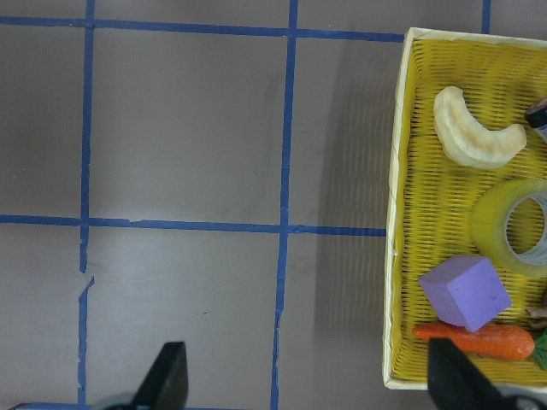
Operator: Am I to the right of the tape located at column 494, row 208, meaning I should slide left? (Y/N)
Robot: N.
Operator: Is it an upward or downward move in the gripper's image to point at the tape located at column 494, row 208?
Robot: up
Operator: find the forward offset of the tape located at column 494, row 208 from the fingertips along the approach axis
I need it in inches. Number only.
Robot: 11.5
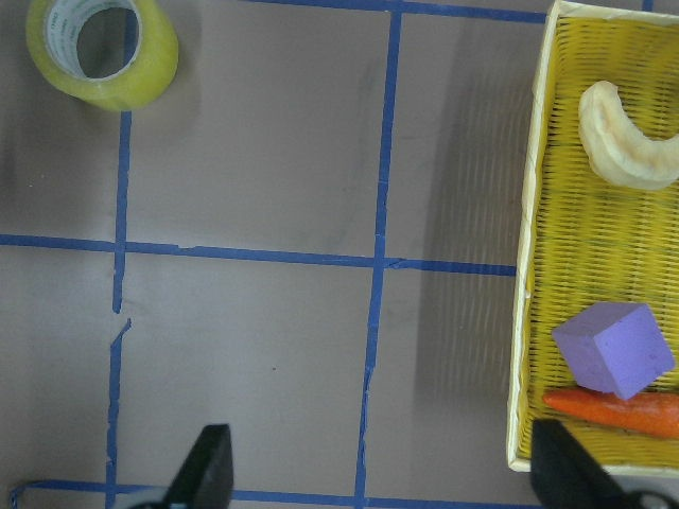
Operator: Am I to the right of the tape located at column 55, row 21, meaning I should slide left? (Y/N)
Robot: Y.
Operator: Is it an upward or downward move in the gripper's image to point at the tape located at column 55, row 21?
Robot: up
Operator: find the forward offset of the tape located at column 55, row 21 from the fingertips along the approach axis
I need it in inches. Number only.
Robot: 10.8
